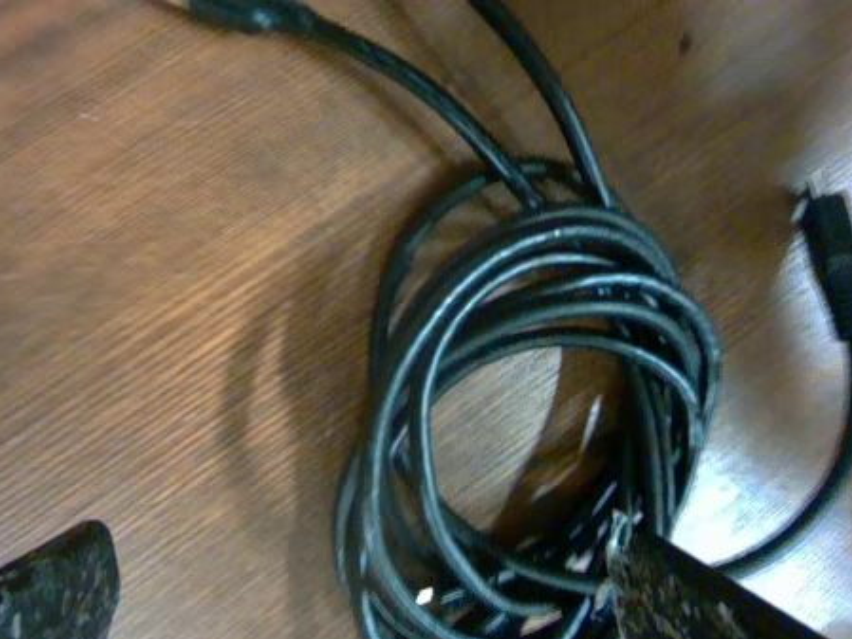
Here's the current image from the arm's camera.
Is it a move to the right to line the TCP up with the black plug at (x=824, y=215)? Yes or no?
Yes.
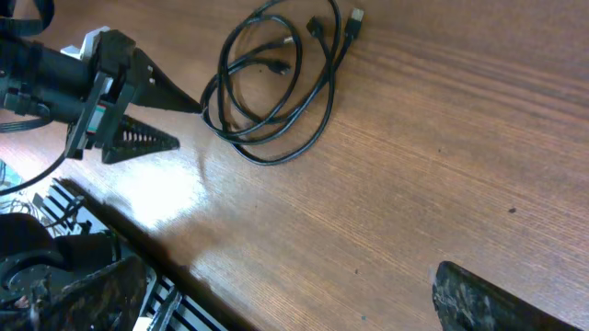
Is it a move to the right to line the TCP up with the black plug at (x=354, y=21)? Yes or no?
Yes.
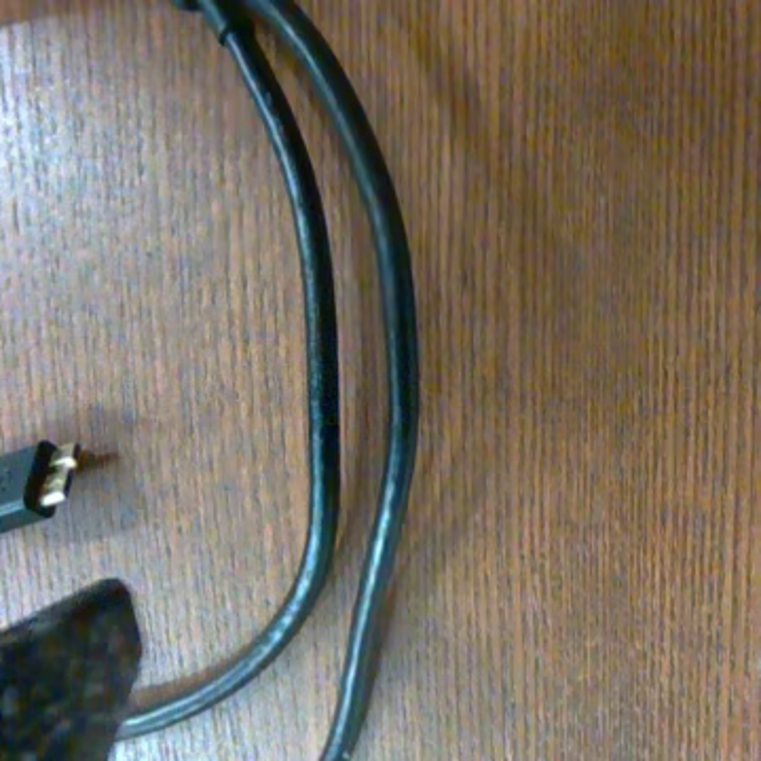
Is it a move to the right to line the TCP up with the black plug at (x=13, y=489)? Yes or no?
No.
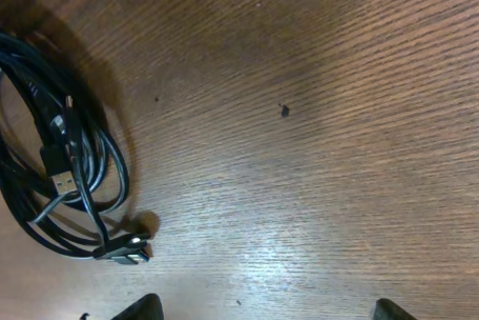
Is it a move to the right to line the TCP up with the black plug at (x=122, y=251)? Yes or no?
No.
